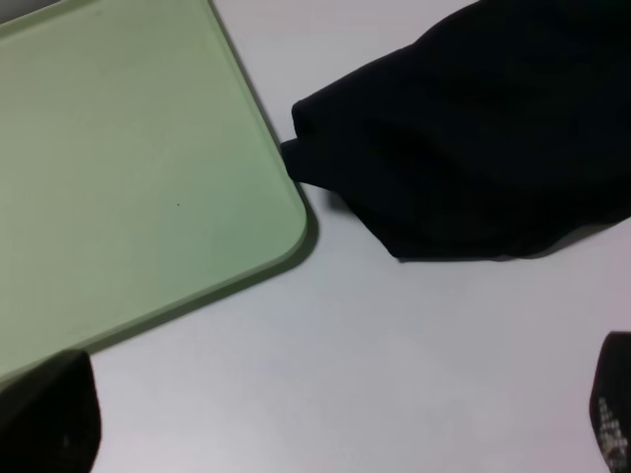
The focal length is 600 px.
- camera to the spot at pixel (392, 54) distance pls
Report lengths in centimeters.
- 45.0 centimeters
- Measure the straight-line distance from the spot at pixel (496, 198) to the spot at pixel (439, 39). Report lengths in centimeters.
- 13.2 centimeters
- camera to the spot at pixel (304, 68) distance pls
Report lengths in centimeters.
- 49.5 centimeters
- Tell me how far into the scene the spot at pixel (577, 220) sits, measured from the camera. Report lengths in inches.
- 14.9 inches
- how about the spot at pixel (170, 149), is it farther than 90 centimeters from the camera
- no
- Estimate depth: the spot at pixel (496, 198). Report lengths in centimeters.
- 38.6 centimeters
